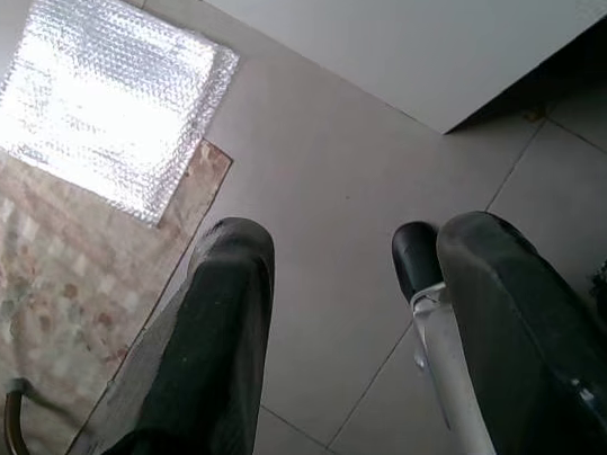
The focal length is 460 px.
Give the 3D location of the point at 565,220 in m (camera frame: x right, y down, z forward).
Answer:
(0.365, -0.010, 0.615)

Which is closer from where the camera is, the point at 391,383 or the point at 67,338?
the point at 391,383

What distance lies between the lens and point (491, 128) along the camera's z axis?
2.027 feet

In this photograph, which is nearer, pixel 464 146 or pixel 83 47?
pixel 464 146

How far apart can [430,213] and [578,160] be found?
211 millimetres

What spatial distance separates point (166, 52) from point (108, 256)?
33.3 cm

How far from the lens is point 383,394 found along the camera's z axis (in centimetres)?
69.6

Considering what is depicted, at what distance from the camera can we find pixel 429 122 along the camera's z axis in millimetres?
585

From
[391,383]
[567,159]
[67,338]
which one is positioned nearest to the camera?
[567,159]

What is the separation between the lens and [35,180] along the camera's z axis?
2.492 feet

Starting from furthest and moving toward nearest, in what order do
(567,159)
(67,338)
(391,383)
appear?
(67,338) → (391,383) → (567,159)

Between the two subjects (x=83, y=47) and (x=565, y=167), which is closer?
(x=565, y=167)

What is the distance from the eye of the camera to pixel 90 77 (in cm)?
71.1

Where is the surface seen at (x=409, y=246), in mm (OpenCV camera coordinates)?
(144, 25, 618)

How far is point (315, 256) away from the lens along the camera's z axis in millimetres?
690

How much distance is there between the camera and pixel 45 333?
80.1cm

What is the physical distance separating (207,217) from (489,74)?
49.1 centimetres

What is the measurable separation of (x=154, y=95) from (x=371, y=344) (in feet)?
1.630

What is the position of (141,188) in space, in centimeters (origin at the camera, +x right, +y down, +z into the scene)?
(-25.2, -6.1, 72.4)

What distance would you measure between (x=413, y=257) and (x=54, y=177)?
0.578 meters

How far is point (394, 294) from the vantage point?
2.211 ft

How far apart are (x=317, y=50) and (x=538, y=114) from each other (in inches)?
12.43

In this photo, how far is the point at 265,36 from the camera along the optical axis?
0.657 metres
